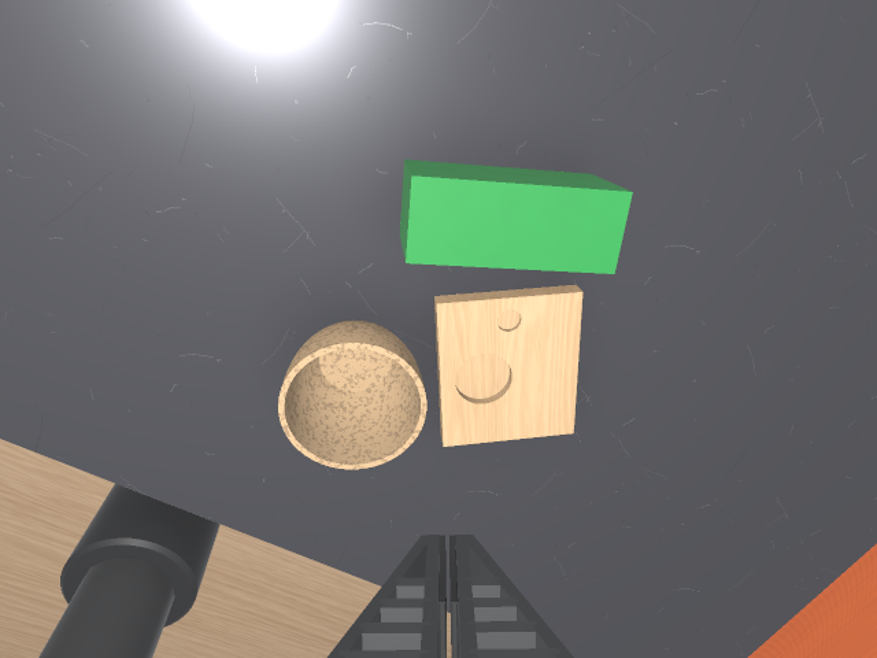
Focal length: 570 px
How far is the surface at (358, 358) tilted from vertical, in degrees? Approx. 90 degrees
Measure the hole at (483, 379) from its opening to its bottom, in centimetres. Approx. 0.7 cm
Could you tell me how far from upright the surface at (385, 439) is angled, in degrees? Approx. 4 degrees
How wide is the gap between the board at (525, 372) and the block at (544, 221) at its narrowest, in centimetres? Approx. 2.6 cm
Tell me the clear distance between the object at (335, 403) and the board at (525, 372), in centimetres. Approx. 1.9 cm
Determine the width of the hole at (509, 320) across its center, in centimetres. Approx. 1.5 cm
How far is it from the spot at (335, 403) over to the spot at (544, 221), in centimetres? Approx. 17.6 cm
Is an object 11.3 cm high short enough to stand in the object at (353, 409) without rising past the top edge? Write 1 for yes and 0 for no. 0
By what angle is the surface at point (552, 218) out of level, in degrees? Approx. 0 degrees
